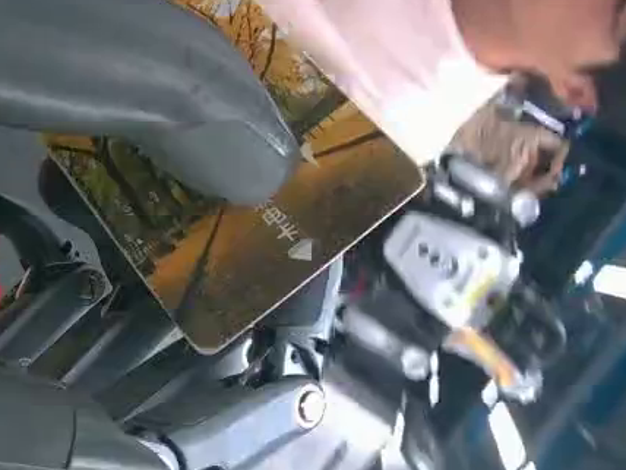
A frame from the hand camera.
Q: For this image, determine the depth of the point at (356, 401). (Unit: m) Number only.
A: 7.193
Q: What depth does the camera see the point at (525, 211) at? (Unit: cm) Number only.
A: 197.7
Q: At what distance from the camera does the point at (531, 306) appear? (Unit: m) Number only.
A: 2.009
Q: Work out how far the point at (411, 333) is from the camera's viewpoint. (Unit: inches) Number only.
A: 78.7
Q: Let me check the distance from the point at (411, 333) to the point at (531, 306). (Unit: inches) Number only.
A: 15.1
